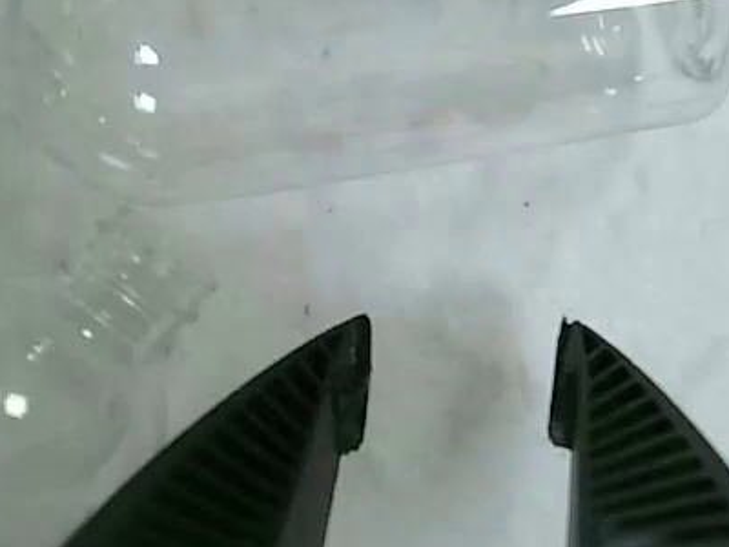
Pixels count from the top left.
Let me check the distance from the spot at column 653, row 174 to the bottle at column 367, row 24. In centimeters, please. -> 5.7 cm
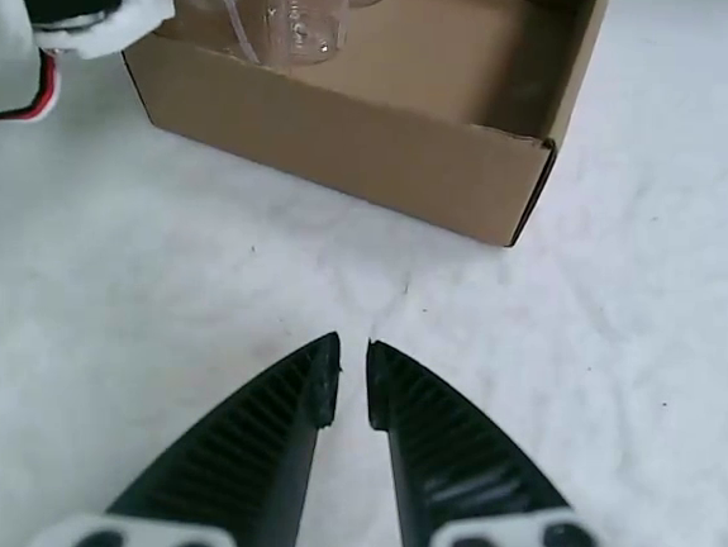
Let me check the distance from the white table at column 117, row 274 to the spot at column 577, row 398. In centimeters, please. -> 17.9 cm
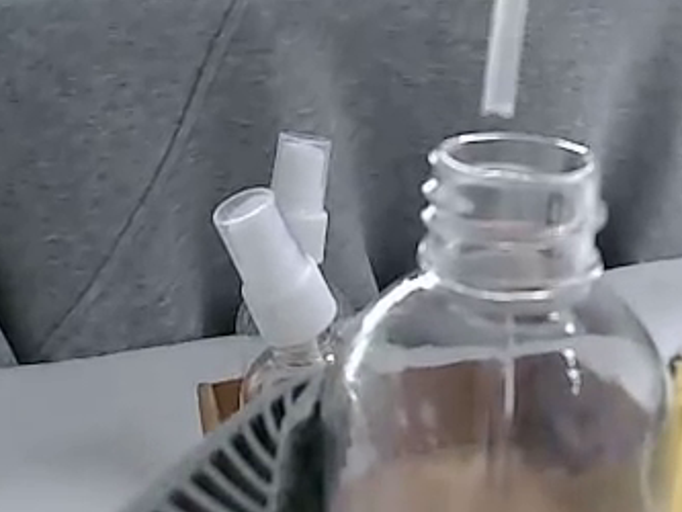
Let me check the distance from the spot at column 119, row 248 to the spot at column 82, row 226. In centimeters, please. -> 1.9 cm
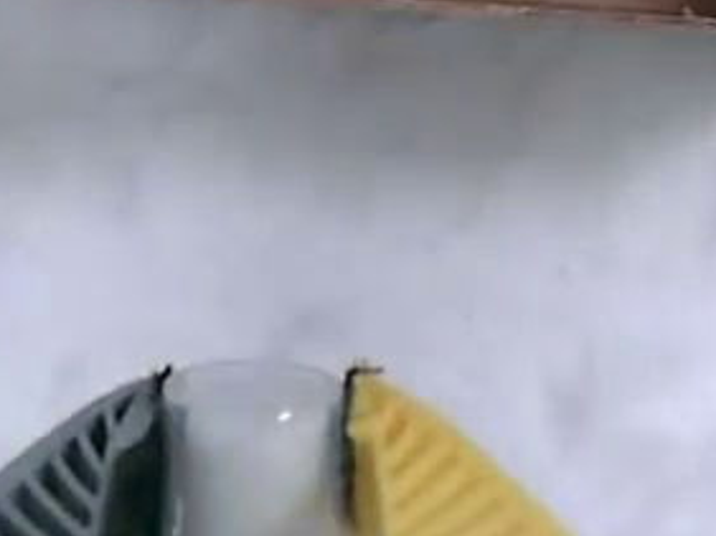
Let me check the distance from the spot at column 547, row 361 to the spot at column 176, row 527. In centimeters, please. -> 10.1 cm
